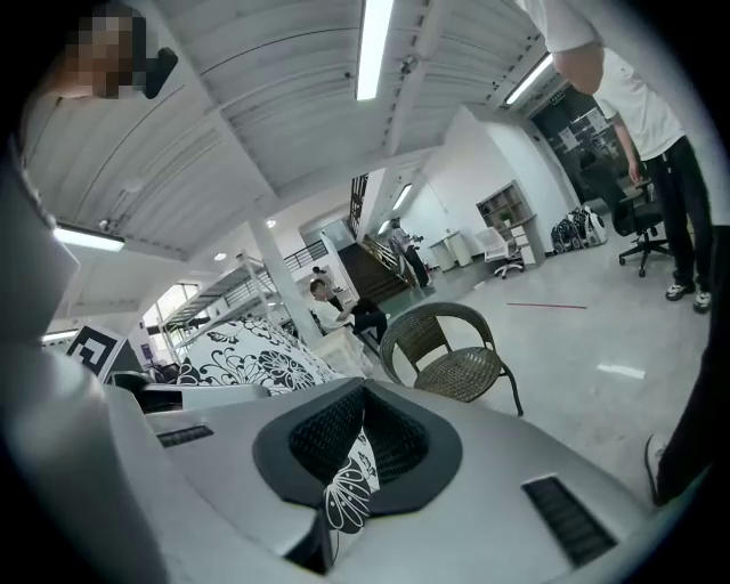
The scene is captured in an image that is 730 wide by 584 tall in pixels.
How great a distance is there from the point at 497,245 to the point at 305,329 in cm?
308.6

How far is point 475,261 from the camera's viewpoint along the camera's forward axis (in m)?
3.221

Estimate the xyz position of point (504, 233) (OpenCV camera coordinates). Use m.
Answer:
(2.110, -0.900, 2.212)

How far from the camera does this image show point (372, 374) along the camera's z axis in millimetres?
1768

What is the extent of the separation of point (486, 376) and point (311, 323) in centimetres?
210.0

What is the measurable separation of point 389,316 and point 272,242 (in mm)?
2048

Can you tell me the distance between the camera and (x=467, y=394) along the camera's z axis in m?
0.541

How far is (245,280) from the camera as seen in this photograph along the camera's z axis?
2.147 meters

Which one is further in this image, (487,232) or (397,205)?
(397,205)

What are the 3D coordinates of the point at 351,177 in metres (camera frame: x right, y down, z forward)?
(-0.279, -1.853, 2.513)

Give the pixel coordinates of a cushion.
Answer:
(348, 494)

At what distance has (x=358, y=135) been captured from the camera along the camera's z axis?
195.1 cm

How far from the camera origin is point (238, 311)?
6.456 ft

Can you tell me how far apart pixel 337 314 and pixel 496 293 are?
208.6 centimetres

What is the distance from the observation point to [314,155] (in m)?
1.973

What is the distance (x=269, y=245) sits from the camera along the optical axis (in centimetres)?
223.9

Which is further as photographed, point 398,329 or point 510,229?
point 510,229

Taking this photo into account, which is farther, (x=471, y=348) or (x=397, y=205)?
(x=397, y=205)

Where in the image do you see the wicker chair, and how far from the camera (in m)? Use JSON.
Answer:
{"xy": [457, 363], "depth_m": 0.748}
